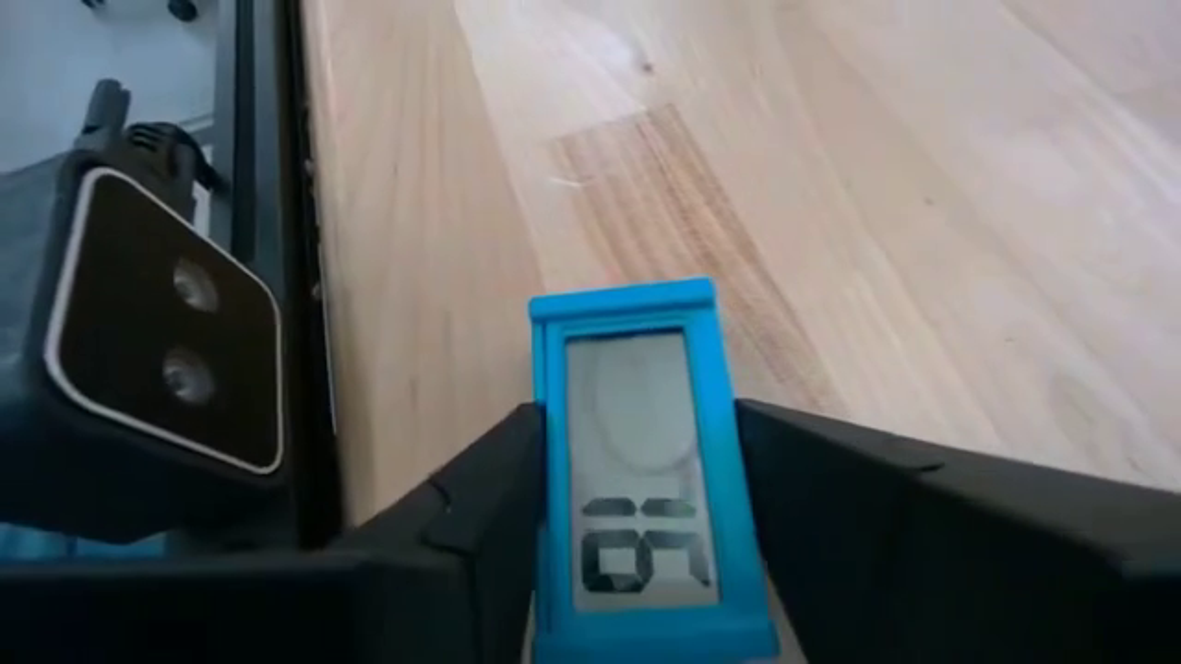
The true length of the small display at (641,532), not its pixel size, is 0.045 meters.
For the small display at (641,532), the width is 0.021 meters.
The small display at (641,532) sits 0.092 meters from the camera.
